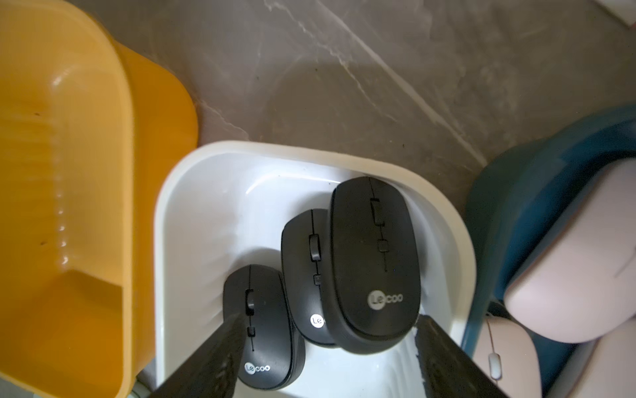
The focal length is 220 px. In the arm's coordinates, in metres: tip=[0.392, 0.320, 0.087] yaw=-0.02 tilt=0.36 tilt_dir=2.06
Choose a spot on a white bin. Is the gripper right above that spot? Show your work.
White bin: at (239, 187)
Spot straight below the gripper: (331, 293)
Error right in the picture ≈ -0.075 m
Error up in the picture ≈ 0.048 m
Picture right, in the arm's axes = (cos(yaw), sin(yaw)) = (cos(-0.02), sin(-0.02)) = (1.000, -0.020)
Picture up, in the arm's axes = (-sin(yaw), cos(yaw)) = (0.020, 1.000)
Move = error right * picture right + error up * picture up = -0.075 * (1.000, -0.020) + 0.048 * (0.020, 1.000) = (-0.074, 0.050) m
New position = tip + move = (0.392, 0.320) + (-0.074, 0.050) = (0.318, 0.370) m
Length of the move = sqrt((-0.074)^2 + 0.050^2) = 0.089 m
Lined up (within 0.02 m)? 0.089 >= 0.02, so no
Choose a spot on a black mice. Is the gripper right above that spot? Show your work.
Black mice: at (272, 362)
Spot straight below the gripper: (331, 293)
Error right in the picture ≈ -0.047 m
Error up in the picture ≈ -0.071 m
Picture right, in the arm's axes = (cos(yaw), sin(yaw)) = (cos(-0.02), sin(-0.02)) = (1.000, -0.020)
Picture up, in the arm's axes = (-sin(yaw), cos(yaw)) = (0.020, 1.000)
Move = error right * picture right + error up * picture up = -0.047 * (1.000, -0.020) + (-0.071) * (0.020, 1.000) = (-0.048, -0.070) m
New position = tip + move = (0.392, 0.320) + (-0.048, -0.070) = (0.344, 0.250) m
Length of the move = sqrt((-0.048)^2 + (-0.070)^2) = 0.085 m
Lined up (within 0.02 m)? 0.085 >= 0.02, so no
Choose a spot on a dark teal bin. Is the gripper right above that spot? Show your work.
Dark teal bin: at (524, 188)
Spot straight below the gripper: (331, 293)
Error right in the picture ≈ 0.076 m
Error up in the picture ≈ 0.056 m
Picture right, in the arm's axes = (cos(yaw), sin(yaw)) = (cos(-0.02), sin(-0.02)) = (1.000, -0.020)
Picture up, in the arm's axes = (-sin(yaw), cos(yaw)) = (0.020, 1.000)
Move = error right * picture right + error up * picture up = 0.076 * (1.000, -0.020) + 0.056 * (0.020, 1.000) = (0.077, 0.054) m
New position = tip + move = (0.392, 0.320) + (0.077, 0.054) = (0.469, 0.374) m
Length of the move = sqrt(0.077^2 + 0.054^2) = 0.094 m
Lined up (within 0.02 m)? 0.094 >= 0.02, so no
